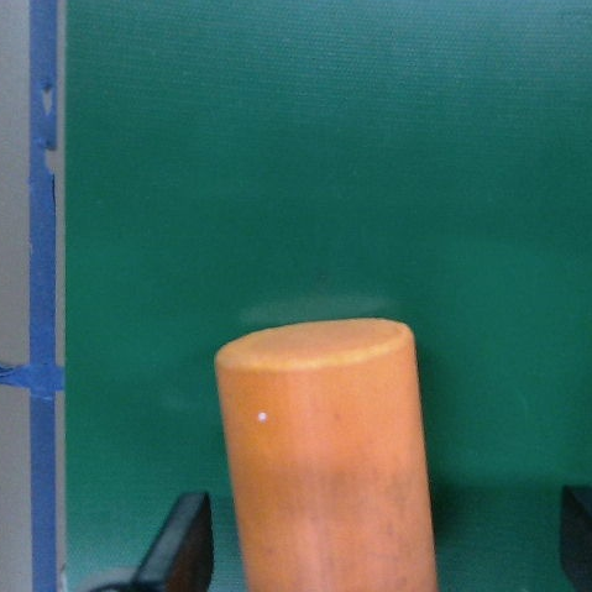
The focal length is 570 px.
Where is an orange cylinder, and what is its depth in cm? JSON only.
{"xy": [319, 397], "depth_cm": 11.6}
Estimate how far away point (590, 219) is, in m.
0.144
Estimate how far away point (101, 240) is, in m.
0.145
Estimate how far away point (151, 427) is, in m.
0.152
